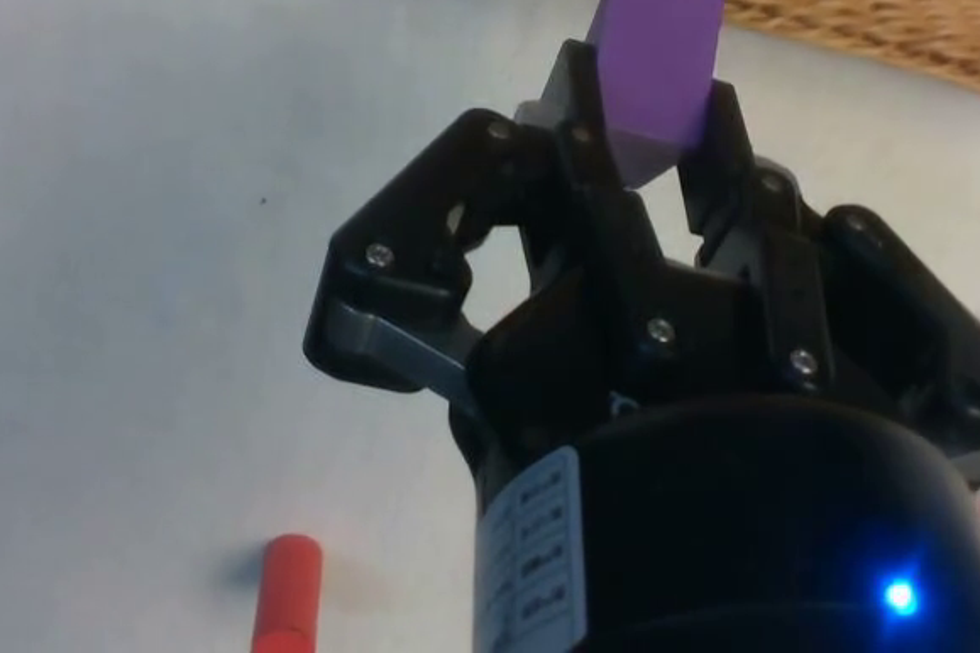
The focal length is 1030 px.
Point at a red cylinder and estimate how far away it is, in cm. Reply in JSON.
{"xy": [286, 618], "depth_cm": 46.5}
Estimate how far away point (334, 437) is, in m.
0.49
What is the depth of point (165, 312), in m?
0.45
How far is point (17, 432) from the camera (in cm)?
47.1
